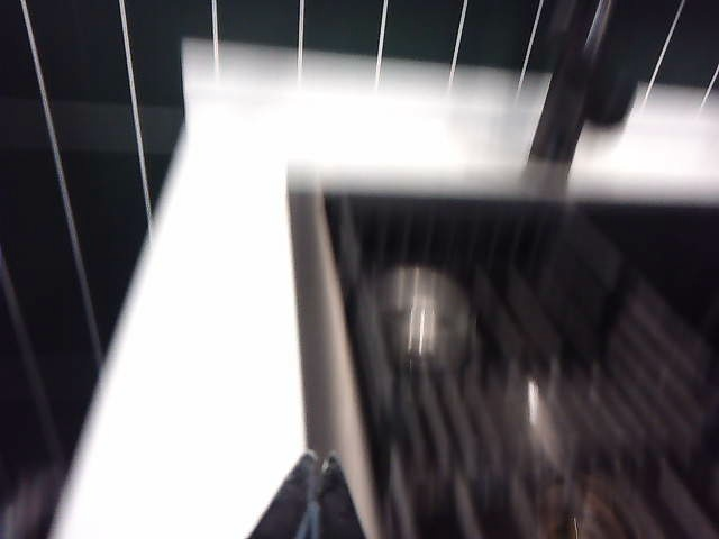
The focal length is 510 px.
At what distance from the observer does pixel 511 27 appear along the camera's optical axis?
0.51m

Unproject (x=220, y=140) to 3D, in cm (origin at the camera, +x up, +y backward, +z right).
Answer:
(11.8, -46.4, -13.5)

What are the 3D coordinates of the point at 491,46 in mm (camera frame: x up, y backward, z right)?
(226, -515, 123)

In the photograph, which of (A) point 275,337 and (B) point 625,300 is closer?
(A) point 275,337

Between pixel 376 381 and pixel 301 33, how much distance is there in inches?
14.33

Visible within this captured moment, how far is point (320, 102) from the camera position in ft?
1.68

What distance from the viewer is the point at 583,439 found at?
0.31 meters

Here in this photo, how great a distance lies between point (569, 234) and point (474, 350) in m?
0.14

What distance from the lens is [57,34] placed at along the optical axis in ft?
1.45

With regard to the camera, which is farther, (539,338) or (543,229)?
(543,229)

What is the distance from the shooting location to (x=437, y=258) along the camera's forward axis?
0.45 metres

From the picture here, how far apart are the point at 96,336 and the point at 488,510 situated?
1.692 feet

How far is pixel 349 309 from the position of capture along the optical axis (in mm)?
306

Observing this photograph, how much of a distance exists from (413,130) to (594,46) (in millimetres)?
199

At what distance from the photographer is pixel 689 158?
1.949 feet

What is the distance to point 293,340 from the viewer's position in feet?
0.83

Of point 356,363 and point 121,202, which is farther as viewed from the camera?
point 121,202
